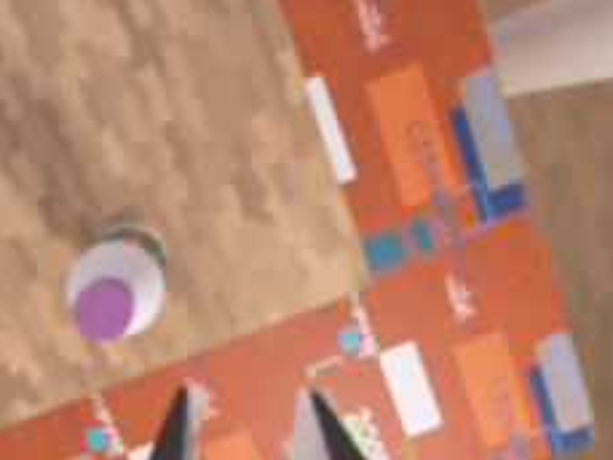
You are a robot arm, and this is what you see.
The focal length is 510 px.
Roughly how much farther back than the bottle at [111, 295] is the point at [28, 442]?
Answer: 5 inches
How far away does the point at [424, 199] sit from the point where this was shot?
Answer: 15 inches
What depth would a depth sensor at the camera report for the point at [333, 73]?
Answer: 14 inches
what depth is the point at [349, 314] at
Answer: 15 inches
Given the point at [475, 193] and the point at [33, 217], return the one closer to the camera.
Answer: The point at [33, 217]
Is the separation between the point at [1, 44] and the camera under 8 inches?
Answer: No
